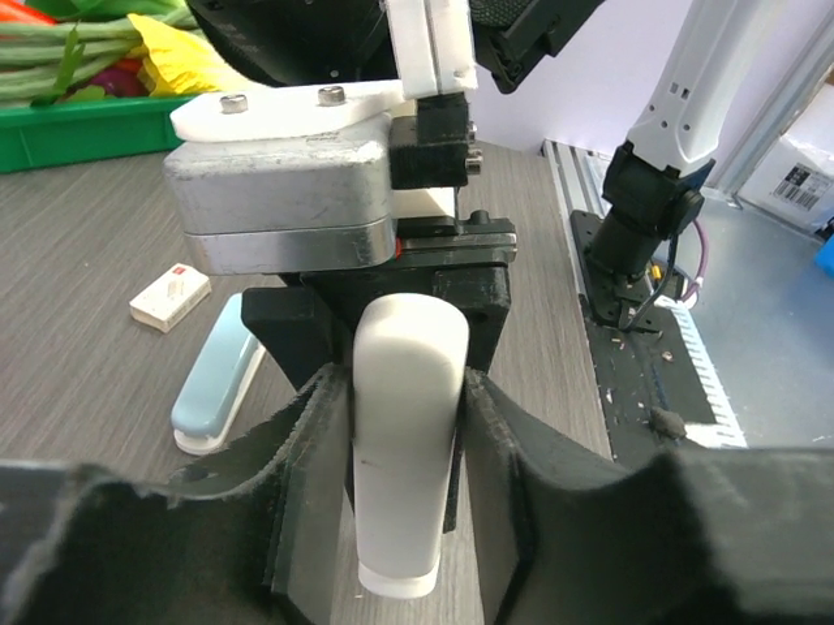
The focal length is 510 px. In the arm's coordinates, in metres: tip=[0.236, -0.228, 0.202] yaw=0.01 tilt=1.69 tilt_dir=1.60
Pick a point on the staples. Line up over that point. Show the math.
Staples: pixel (170, 296)
Spot straight below the gripper: (406, 377)
Gap right in the image ≈ -0.152 m
Gap up in the image ≈ 0.194 m
Image right, in the arm's axes = (cos(yaw), sin(yaw)) = (cos(0.01), sin(0.01)) = (1.000, 0.010)
Image up, in the arm's axes = (-sin(yaw), cos(yaw)) = (-0.010, 1.000)
Move = gap right * image right + gap up * image up = -0.152 * (1.000, 0.010) + 0.194 * (-0.010, 1.000) = (-0.154, 0.192) m
New position = tip + move = (0.236, -0.228) + (-0.154, 0.192) = (0.082, -0.036) m
Distance to move = sqrt((-0.154)^2 + 0.192^2) = 0.246 m
Lined up before moving (within 0.02 m)? 0.246 >= 0.02, so no
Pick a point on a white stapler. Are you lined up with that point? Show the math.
White stapler: pixel (398, 443)
Spot straight below the gripper: (406, 377)
Gap right in the image ≈ -0.002 m
Gap up in the image ≈ -0.020 m
Image right, in the arm's axes = (cos(yaw), sin(yaw)) = (cos(0.01), sin(0.01)) = (1.000, 0.010)
Image up, in the arm's axes = (-sin(yaw), cos(yaw)) = (-0.010, 1.000)
Move = gap right * image right + gap up * image up = -0.002 * (1.000, 0.010) + (-0.020) * (-0.010, 1.000) = (-0.002, -0.020) m
New position = tip + move = (0.236, -0.228) + (-0.002, -0.020) = (0.234, -0.248) m
Distance to move = sqrt((-0.002)^2 + (-0.020)^2) = 0.02010 m
Lined up (within 0.02 m)? 0.02010 >= 0.02, so no
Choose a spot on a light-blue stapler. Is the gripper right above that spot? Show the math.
Light-blue stapler: pixel (216, 386)
Spot straight below the gripper: (406, 377)
Gap right in the image ≈ -0.092 m
Gap up in the image ≈ 0.101 m
Image right, in the arm's axes = (cos(yaw), sin(yaw)) = (cos(0.01), sin(0.01)) = (1.000, 0.010)
Image up, in the arm's axes = (-sin(yaw), cos(yaw)) = (-0.010, 1.000)
Move = gap right * image right + gap up * image up = -0.092 * (1.000, 0.010) + 0.101 * (-0.010, 1.000) = (-0.093, 0.100) m
New position = tip + move = (0.236, -0.228) + (-0.093, 0.100) = (0.143, -0.128) m
Distance to move = sqrt((-0.093)^2 + 0.100^2) = 0.137 m
Lined up (within 0.02 m)? 0.137 >= 0.02, so no
